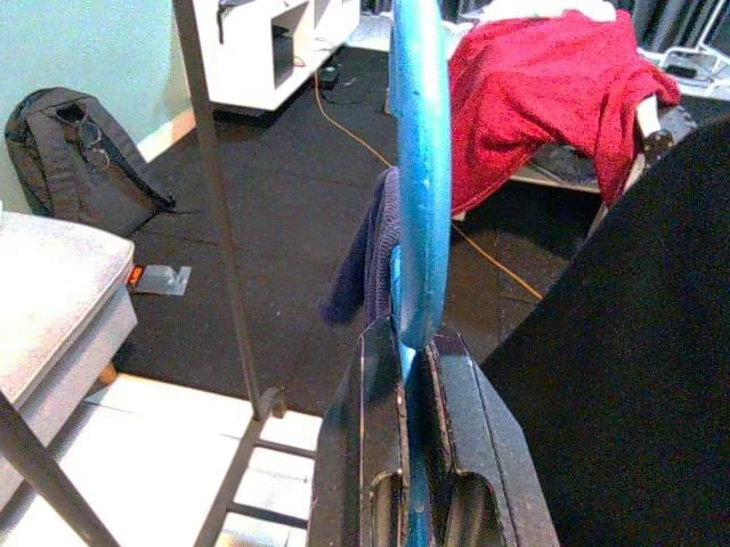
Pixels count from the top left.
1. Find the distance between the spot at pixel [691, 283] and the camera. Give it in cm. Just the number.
21.4
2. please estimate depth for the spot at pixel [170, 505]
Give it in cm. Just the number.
79.8
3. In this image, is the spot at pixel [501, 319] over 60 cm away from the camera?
Yep.
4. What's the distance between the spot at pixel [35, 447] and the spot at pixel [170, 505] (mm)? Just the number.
610
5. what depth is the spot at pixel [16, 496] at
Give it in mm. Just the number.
790
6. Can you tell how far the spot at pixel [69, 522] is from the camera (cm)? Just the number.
33.7
